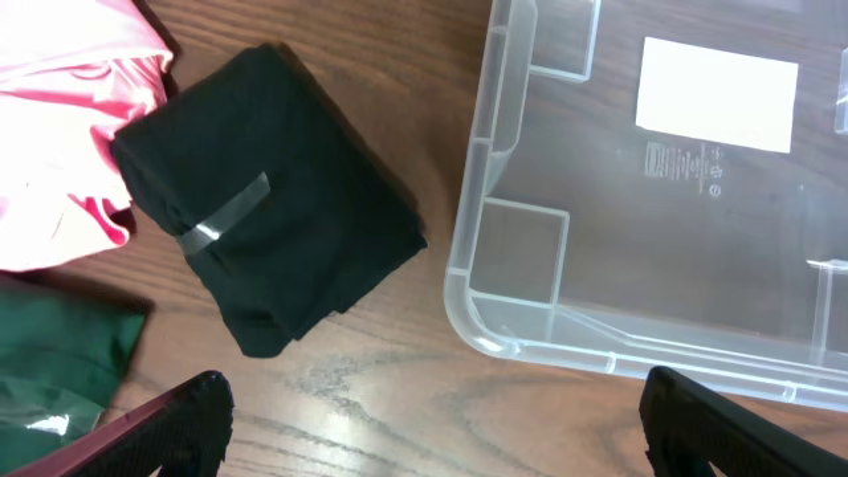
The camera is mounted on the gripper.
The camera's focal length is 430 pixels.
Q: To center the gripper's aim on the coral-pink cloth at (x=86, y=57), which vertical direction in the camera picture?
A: Should be up.
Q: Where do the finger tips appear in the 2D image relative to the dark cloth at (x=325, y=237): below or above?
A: In the 2D image, the finger tips are below the dark cloth at (x=325, y=237).
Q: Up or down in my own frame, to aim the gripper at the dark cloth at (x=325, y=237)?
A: It's down in the gripper's frame.
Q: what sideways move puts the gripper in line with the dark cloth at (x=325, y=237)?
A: Probably 63mm left.
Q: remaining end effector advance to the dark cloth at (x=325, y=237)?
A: 169mm forward.
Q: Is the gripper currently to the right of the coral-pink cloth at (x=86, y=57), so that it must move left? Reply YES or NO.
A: YES
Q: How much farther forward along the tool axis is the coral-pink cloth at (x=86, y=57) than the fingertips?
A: 221mm along the approach axis.
